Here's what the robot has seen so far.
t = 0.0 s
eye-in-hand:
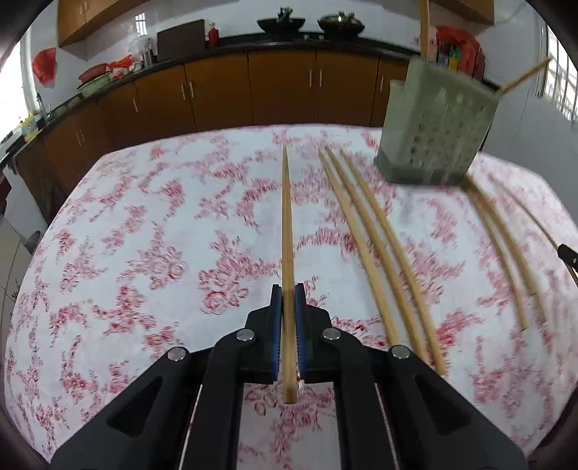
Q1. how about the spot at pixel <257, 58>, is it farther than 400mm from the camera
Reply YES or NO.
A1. YES

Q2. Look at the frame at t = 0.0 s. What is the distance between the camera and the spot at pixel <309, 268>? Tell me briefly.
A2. Approximately 157mm.

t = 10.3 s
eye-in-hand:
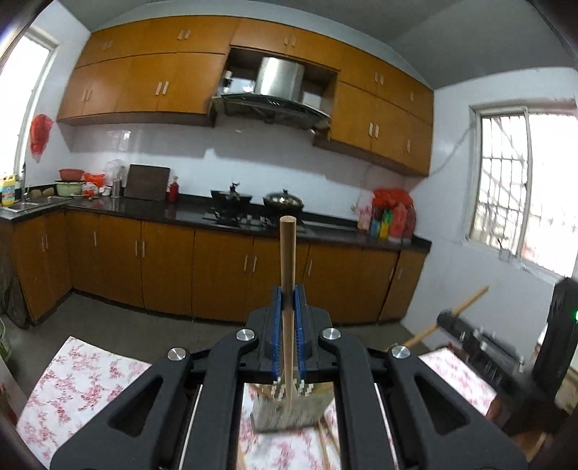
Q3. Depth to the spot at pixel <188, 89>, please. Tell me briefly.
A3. Estimated at 1208mm.

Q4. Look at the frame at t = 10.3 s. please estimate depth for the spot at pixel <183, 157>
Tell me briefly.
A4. 1651mm from the camera.

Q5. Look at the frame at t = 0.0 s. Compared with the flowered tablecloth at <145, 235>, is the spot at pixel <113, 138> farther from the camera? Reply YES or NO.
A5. YES

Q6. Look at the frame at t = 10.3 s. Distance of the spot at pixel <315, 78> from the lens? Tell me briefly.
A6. 1587mm.

